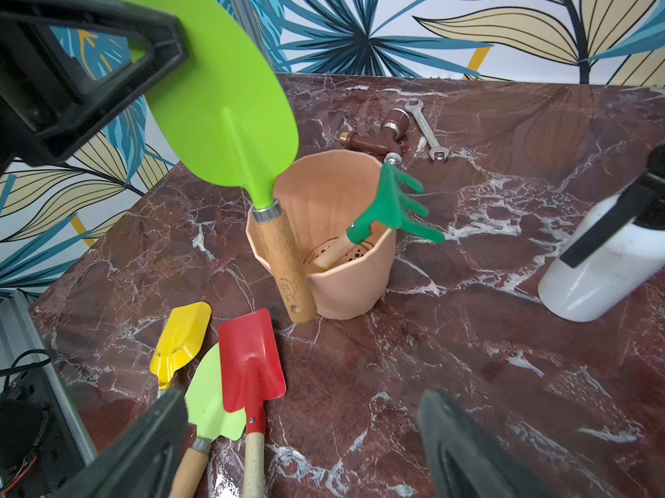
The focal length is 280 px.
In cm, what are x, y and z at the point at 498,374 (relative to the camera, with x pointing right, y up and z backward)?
(14.2, -10.2, -26.4)

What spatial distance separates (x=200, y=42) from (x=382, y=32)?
1.789ft

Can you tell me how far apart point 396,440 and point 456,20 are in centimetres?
57.3

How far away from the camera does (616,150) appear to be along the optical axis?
0.36 m

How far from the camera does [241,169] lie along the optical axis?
15.3 centimetres

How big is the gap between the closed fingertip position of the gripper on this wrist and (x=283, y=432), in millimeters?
213

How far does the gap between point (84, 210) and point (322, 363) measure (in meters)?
0.57

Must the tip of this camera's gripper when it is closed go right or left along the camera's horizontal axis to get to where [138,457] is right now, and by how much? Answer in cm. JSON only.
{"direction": "left", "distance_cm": 3.9}

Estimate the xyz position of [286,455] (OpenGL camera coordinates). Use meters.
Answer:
(-0.044, -0.178, -0.258)

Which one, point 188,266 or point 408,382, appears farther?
point 188,266

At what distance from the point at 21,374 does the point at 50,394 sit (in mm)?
77

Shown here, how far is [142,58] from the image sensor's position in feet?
0.36

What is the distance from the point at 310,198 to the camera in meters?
0.31

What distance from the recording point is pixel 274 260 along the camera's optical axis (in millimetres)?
183

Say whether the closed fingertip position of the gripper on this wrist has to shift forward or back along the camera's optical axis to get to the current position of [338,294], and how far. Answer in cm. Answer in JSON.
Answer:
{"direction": "forward", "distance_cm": 14.2}

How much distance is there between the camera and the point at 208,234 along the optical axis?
1.434ft

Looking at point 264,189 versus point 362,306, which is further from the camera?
point 362,306

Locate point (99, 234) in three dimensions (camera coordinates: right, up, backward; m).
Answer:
(-0.508, 0.030, -0.554)

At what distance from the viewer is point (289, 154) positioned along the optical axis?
15.5 cm

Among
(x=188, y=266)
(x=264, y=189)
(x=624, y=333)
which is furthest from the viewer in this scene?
(x=188, y=266)

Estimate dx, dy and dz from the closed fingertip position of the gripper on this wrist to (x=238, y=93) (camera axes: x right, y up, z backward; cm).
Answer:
(-3.6, 12.0, -3.6)

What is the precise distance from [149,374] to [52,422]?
12.2 cm

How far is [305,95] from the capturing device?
0.61m

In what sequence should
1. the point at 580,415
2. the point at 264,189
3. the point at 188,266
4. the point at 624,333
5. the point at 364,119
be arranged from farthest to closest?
the point at 364,119, the point at 188,266, the point at 624,333, the point at 580,415, the point at 264,189

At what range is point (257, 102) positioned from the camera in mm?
135

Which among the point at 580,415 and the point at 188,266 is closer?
the point at 580,415

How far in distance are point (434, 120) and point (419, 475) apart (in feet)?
1.43
